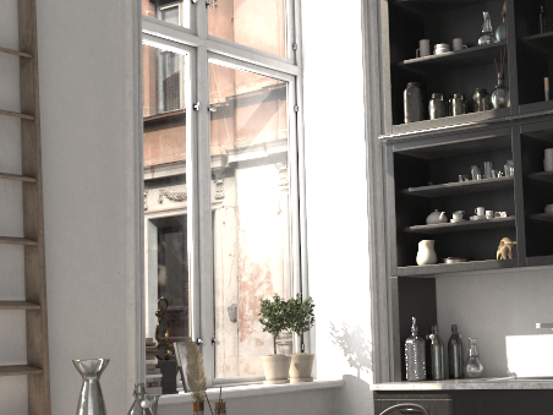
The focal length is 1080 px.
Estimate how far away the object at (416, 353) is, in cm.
597.6
